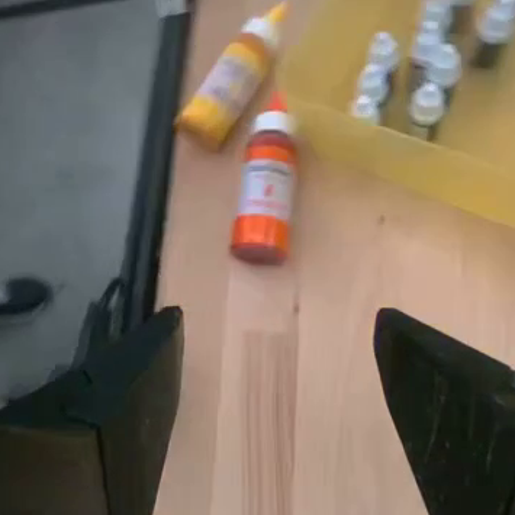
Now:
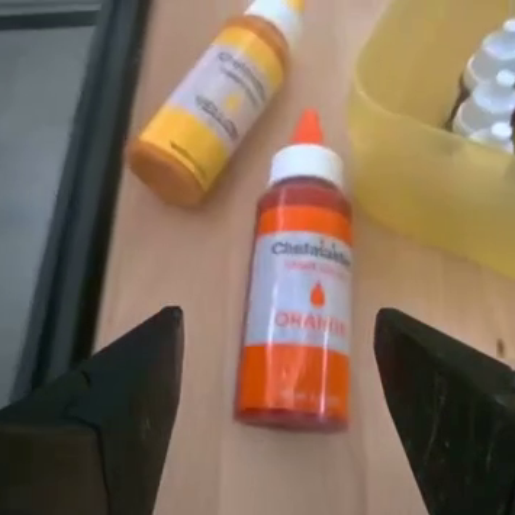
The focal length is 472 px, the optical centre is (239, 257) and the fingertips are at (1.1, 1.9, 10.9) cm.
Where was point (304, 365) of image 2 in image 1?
[263, 223]
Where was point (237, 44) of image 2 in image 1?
[236, 54]
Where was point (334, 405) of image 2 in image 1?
[277, 243]
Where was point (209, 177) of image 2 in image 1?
[223, 133]
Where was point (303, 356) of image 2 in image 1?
[263, 219]
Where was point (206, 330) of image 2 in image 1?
[224, 217]
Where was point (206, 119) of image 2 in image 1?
[220, 101]
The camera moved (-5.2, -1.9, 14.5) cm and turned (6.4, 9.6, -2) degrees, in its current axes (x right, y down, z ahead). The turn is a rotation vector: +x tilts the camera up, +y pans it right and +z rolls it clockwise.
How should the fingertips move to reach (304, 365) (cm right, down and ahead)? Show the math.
In image 1: (263, 223)
Lens distortion: small
With the camera's turn undone = (263, 223) rotated by (-6.4, -9.6, 2) degrees = (184, 275)
Shift in x = 184 - 304 = -120 px
Pixels from centre = 184 - 239 = -55 px
Depth = (focal length * move right - pixels from centre * move ahead) / shift = (472 * (-5.2) - (-55) * 14.5) / (-120) = (-2454.4 - (-797.5)) / (-120) = -1656.9 / (-120) = 13.8 cm
Right of the camera = (x - centre x) * depth / focal length = (304 - 239) * 13.8 / 472 = 1.9 cm
Down from the camera = (y - centre y) * depth / focal length = (365 - 257) * 13.8 / 472 = 3.2 cm
Offset = (right, down, depth) - fingertips = (1.9, 3.2, 13.8) - (1.1, 1.9, 10.9) = (0.8, 1.3, 2.9) cm
Between the fingers? no
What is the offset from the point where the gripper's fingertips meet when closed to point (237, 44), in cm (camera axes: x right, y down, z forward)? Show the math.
In image 1: (236, 54)
Lens distortion: small
With the camera's turn undone = (236, 54) rotated by (-6.4, -9.6, 2) degrees = (164, 110)
Shift in x = 164 - 237 = -73 px
Pixels from centre = 164 - 239 = -75 px
Depth = (focal length * move right - pixels from centre * move ahead) / shift = (472 * (-5.2) - (-75) * 14.5) / (-73) = (-2454.4 - (-1087.5)) / (-73) = -1366.9 / (-73) = 18.7 cm
Right of the camera = (x - centre x) * depth / focal length = (237 - 239) * 18.7 / 472 = -0.1 cm
Down from the camera = (y - centre y) * depth / focal length = (44 - 257) * 18.7 / 472 = -8.4 cm
Offset = (right, down, depth) - fingertips = (-0.1, -8.4, 18.7) - (1.1, 1.9, 10.9) = (-1.2, -10.3, 7.8) cm
Between the fingers? no
